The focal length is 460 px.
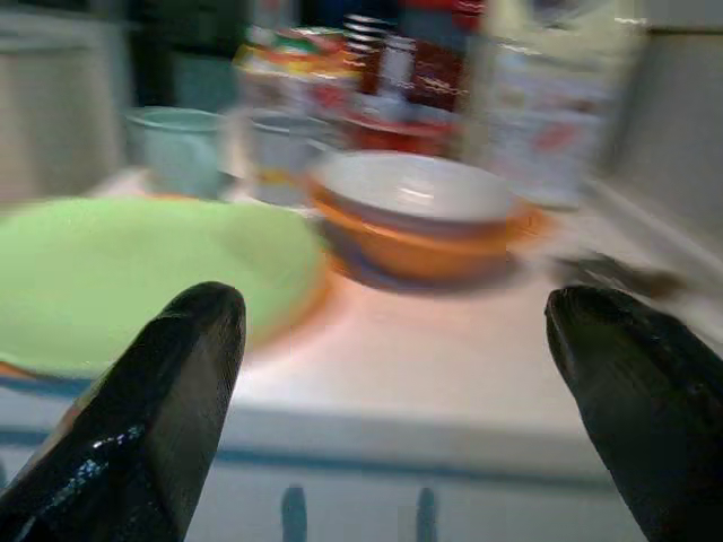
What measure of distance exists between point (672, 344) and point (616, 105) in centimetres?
48.8

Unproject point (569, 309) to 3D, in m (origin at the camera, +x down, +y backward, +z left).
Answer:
(0.009, -0.093, -0.043)

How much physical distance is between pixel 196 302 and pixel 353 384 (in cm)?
17.2

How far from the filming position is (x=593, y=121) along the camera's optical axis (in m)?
0.474

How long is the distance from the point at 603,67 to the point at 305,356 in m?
0.414

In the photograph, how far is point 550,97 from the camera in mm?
463

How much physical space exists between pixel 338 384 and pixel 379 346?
0.139 ft

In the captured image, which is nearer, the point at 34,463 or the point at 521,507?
the point at 34,463

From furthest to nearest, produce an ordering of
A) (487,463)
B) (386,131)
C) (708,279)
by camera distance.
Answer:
(386,131)
(708,279)
(487,463)

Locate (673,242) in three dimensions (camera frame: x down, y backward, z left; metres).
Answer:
(-0.023, -0.404, -0.282)

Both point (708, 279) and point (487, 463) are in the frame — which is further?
point (708, 279)

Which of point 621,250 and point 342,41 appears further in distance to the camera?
point 342,41

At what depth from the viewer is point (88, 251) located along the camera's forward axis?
321mm

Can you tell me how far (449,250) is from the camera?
28.1 cm

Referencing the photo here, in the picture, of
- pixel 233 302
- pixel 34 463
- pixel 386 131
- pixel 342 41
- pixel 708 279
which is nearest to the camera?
pixel 34 463

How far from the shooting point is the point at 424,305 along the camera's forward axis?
0.318 m

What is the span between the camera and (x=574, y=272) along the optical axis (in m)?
0.378

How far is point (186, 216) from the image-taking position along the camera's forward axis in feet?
1.239

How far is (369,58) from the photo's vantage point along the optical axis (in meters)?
0.554

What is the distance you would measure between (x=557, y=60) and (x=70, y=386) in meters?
0.480

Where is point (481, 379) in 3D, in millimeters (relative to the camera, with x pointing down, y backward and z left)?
(63, -257, -69)

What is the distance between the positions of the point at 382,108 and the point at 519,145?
171 millimetres

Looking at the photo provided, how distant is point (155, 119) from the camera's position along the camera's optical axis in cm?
44.1
